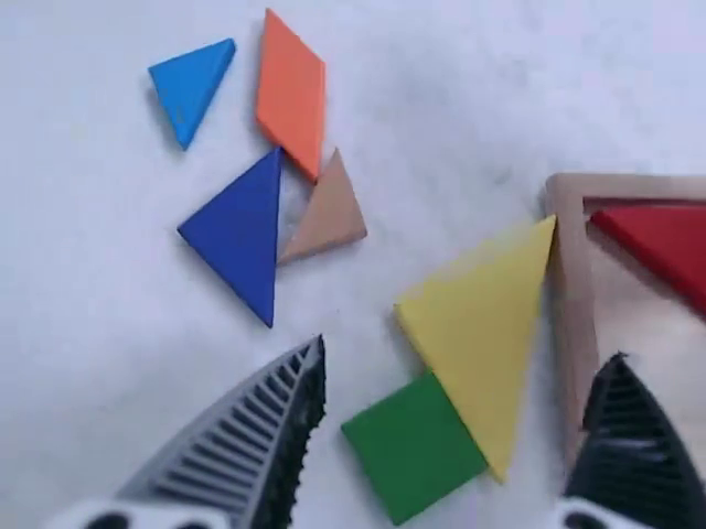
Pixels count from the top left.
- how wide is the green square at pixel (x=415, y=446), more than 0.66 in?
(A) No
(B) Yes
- (B) Yes
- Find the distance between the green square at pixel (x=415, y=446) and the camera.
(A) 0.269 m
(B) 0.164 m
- (B) 0.164 m
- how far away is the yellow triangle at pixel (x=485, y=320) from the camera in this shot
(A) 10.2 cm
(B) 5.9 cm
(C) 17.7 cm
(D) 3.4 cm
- (C) 17.7 cm
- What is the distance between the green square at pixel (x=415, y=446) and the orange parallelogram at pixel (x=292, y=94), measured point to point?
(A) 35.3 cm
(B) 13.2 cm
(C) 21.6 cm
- (B) 13.2 cm
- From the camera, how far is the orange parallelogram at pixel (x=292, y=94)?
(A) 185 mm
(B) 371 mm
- (A) 185 mm
